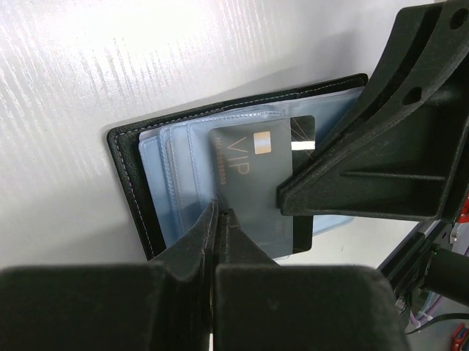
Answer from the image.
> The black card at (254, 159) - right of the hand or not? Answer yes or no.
Yes.
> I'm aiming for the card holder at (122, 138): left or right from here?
Left, as far as I can tell.
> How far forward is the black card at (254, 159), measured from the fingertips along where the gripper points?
Looks like 20 millimeters.
